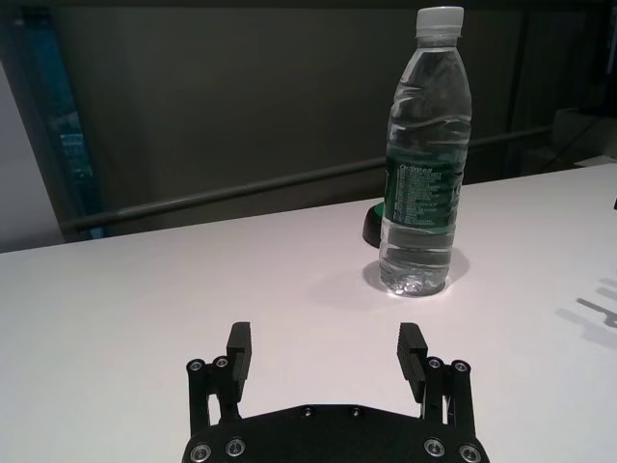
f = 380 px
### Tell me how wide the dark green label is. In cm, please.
5.7

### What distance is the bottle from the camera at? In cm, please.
27.9

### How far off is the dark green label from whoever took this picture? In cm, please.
29.2

